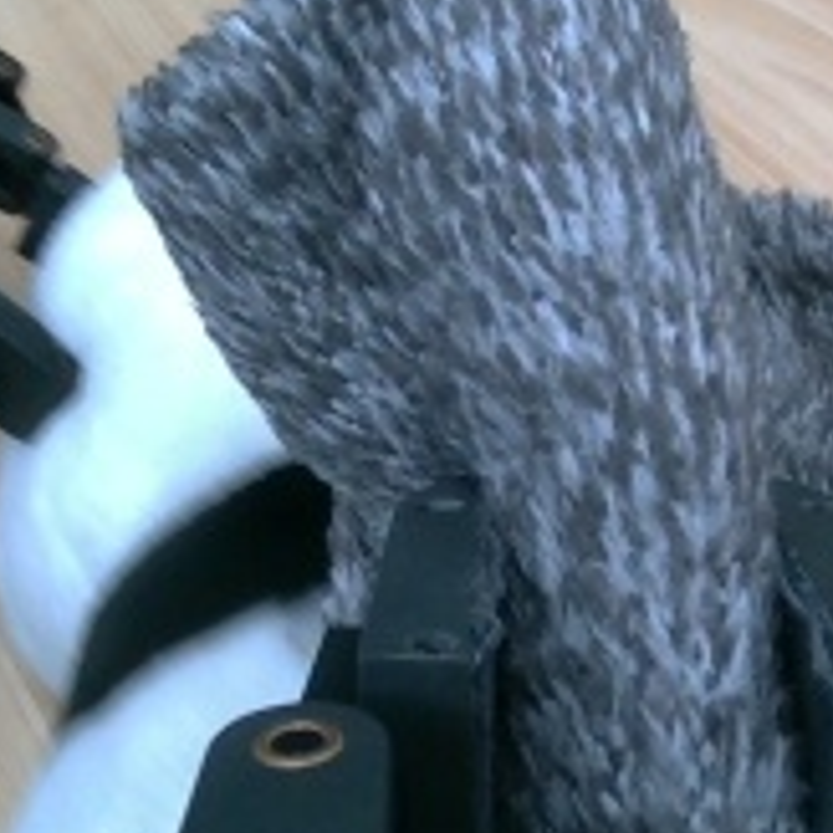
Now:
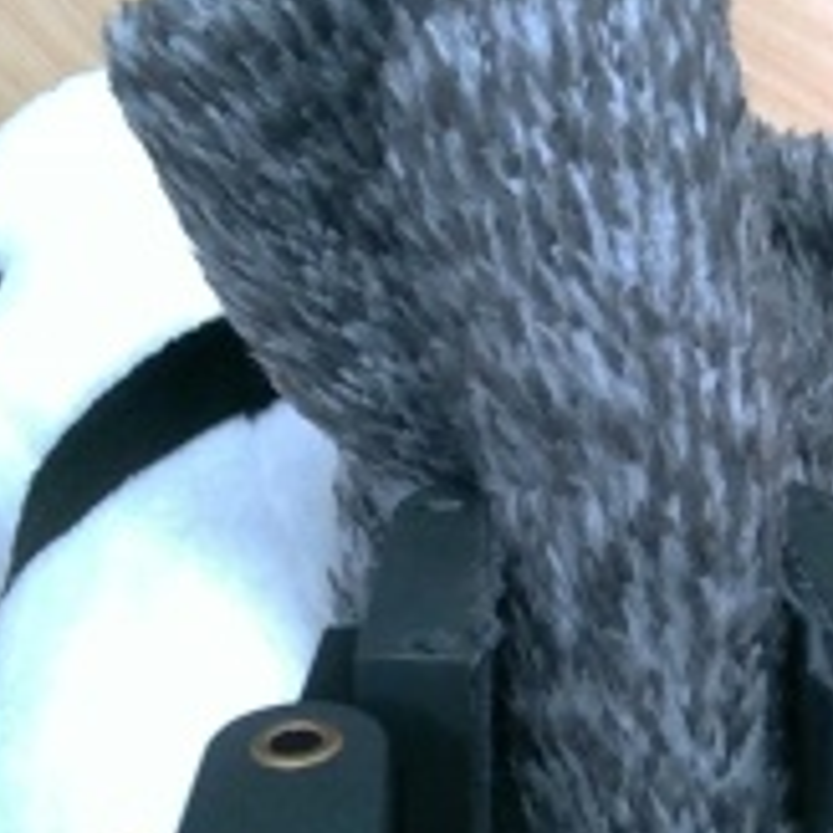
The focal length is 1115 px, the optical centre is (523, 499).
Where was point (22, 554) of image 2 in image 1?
[95, 703]
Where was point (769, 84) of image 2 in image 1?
out of view
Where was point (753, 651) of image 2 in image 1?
moved
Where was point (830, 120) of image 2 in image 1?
out of view
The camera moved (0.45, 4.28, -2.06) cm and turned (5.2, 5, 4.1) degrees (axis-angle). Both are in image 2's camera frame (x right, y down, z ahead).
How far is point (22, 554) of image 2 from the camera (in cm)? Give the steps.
In image 1: (95, 703)
Lens distortion: small
Without the rotation = (95, 703) rotated by (-5.2, -5, -4.1) degrees = (-12, 856)
Shift in y = 856 - 554 = 302 px
Pixels from centre = 856 - 499 = 357 px
Depth = (focal length * move down - pixels from centre * move ahead) / shift = (1115 * 4.28 - 357 * (-2.06)) / 302 = (4772.2 - (-735.42)) / 302 = 5507.62 / 302 = 18.2 cm
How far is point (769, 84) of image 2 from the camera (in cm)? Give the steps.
In image 1: out of view, so can't triangulate
Estimated depth ≈ 36.8 cm
